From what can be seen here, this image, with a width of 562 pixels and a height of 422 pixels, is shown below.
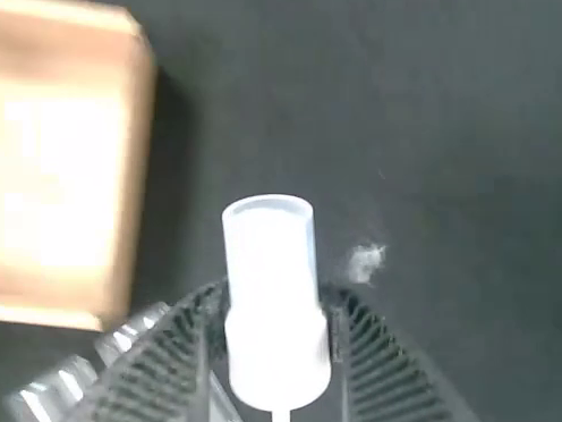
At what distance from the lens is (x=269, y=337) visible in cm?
11.8

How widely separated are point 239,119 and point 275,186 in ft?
0.15

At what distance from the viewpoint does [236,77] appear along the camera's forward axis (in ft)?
1.04

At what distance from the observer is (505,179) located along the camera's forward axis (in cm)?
31.4

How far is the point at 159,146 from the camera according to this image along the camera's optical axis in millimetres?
311

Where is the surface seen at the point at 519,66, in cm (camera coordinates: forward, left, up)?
(32.0, -15.0, 9.1)

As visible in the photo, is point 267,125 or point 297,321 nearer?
point 297,321

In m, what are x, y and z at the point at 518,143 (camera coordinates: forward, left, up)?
(0.316, -0.148, 0.042)

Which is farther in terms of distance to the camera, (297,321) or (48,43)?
(48,43)

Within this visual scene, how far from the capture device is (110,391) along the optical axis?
0.09 meters

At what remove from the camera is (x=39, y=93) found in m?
0.31

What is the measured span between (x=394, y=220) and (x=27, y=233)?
0.700 ft

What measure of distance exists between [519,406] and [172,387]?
27.9cm

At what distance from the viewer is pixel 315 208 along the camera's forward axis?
0.31 metres

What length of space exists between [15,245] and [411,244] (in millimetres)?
230

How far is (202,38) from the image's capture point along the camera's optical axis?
31.7cm

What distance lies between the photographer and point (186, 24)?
0.32 metres

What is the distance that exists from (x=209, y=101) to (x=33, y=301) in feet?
0.48

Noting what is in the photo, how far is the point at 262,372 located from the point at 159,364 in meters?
0.03

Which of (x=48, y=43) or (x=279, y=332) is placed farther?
(x=48, y=43)

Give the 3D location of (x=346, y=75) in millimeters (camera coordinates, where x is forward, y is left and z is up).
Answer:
(317, -40, 83)
